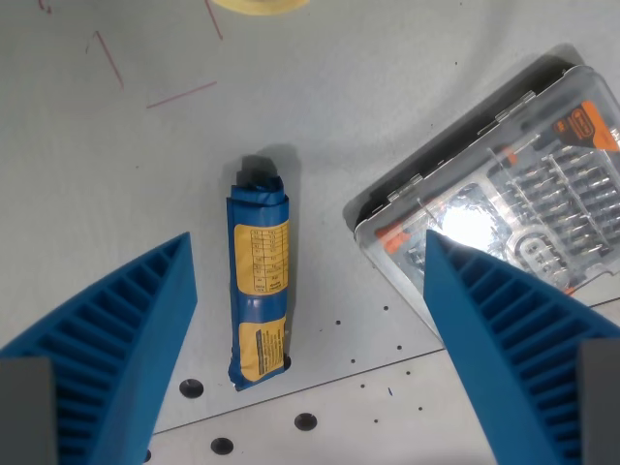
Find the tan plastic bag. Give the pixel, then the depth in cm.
No tan plastic bag in view, so I can't say.

what's the real distance the spot at pixel column 570, row 57 to the spot at pixel column 350, row 315
Reply in plain English.
The distance is about 21.7 centimeters.

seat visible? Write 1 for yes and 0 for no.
0

Where in the image do you see the blue bag, and how far from the camera (in cm)?
column 260, row 294, 37.9 centimeters

Find the worktop and give the pixel.
column 387, row 126

So how far away from us is the spot at pixel column 431, row 47 in this picture? Reply in plain English.
It's roughly 34.4 centimeters from the lens.

